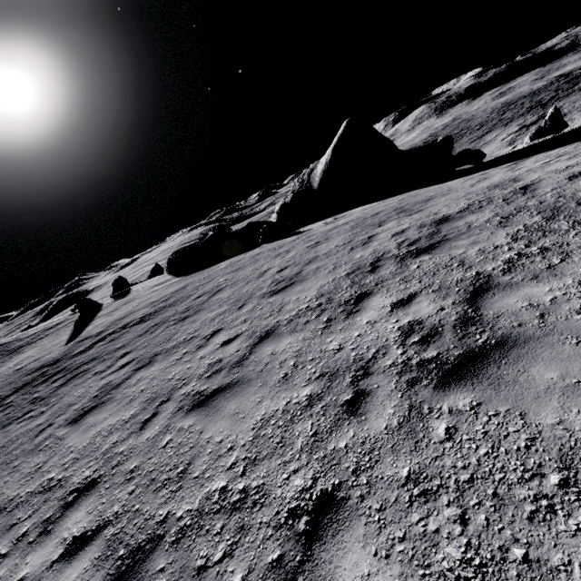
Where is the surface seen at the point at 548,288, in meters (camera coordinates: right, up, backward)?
(3.53, 0.03, -3.97)

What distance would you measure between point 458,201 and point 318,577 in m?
10.1

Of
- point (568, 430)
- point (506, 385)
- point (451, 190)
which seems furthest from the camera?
point (451, 190)

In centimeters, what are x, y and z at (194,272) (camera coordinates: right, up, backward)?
(-654, 121, -1983)

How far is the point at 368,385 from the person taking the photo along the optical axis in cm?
385

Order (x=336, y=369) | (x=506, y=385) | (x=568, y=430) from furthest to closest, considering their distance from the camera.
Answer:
(x=336, y=369)
(x=506, y=385)
(x=568, y=430)

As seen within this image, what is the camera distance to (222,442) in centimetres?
412

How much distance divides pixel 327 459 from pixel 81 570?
10.2 ft

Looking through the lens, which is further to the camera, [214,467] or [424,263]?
[424,263]

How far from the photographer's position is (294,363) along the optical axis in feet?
16.5

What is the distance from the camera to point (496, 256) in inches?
208

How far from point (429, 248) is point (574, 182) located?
3532 mm

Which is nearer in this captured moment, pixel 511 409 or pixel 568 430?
pixel 568 430

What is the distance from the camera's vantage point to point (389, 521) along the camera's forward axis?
2.43m

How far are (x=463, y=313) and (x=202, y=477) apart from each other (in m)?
4.24

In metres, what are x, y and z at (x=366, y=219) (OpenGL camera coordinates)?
(3.26, 3.06, -12.49)

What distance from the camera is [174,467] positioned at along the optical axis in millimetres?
4105

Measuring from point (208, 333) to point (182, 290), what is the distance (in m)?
7.62

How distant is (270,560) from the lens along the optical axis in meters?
2.57

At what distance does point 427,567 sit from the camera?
2.09m

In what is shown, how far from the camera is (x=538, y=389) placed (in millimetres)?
2830

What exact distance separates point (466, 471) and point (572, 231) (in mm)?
4830

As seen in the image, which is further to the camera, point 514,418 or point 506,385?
point 506,385
